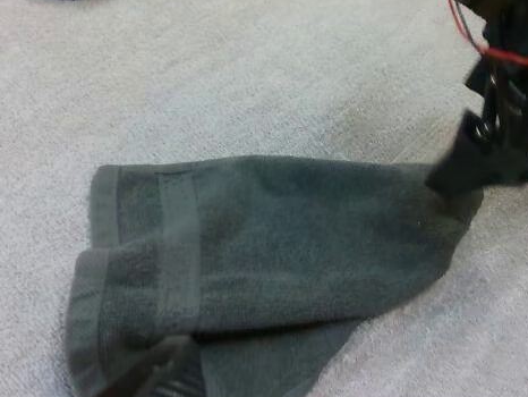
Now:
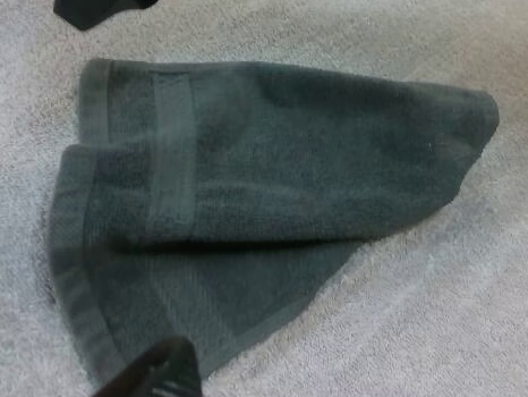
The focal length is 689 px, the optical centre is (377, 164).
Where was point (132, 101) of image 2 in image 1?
[139, 203]
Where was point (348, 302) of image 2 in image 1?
[351, 381]
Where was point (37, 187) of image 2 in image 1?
[55, 291]
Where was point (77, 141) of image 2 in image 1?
[90, 245]
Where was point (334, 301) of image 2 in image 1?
[337, 380]
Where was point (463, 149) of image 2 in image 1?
[451, 224]
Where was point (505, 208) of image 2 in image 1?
[498, 276]
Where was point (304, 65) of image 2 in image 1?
[298, 154]
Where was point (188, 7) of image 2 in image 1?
[189, 109]
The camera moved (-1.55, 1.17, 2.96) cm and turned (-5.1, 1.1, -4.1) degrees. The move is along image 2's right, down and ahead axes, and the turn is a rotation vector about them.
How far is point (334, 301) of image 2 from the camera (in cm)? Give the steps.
Same point in image 1: (337, 380)
Lens distortion: small
Corrected for the turn = (337, 380) rotated by (5.1, -1.1, 4.1) degrees = (312, 311)
Parallax in x = 312 − 334 = -22 px
Pixels from centre = 312 − 377 = -65 px
Depth = (focal length × move right − pixels from centre × move ahead) / parallax = (689 × (-1.55) − (-65) × 2.96) / (-22) = (-1067.95 − (-192.4)) / (-22) = -875.55 / (-22) = 39.8 cm
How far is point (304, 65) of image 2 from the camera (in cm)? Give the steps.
Same point in image 1: (298, 154)
Lens distortion: small
Corrected for the turn = (298, 154) rotated by (5.1, -1.1, 4.1) degrees = (287, 86)
Parallax in y = 86 − 65 = 21 px
Pixels from centre = 86 − 164 = -78 px
Depth = (focal length × move down − pixels from centre × move ahead) / parallax = (689 × 1.17 − (-78) × 2.96) / 21 = (806.13 − (-230.88)) / 21 = 1037.01 / 21 = 49.4 cm
